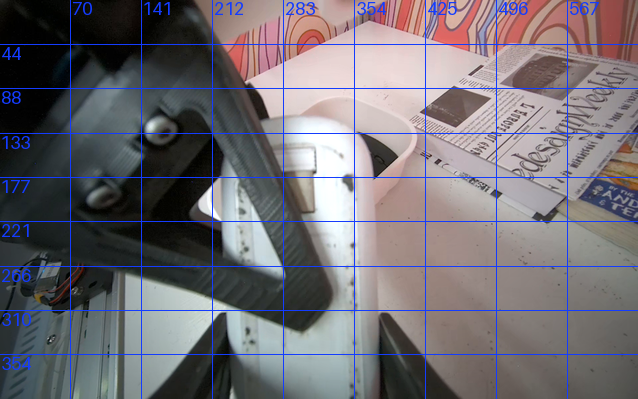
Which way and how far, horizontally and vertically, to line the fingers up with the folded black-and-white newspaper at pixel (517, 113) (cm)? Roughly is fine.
right by 26; up by 5
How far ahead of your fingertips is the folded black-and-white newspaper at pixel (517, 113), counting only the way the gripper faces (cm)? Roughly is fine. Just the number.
24
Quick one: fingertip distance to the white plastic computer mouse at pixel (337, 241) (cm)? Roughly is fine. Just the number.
5
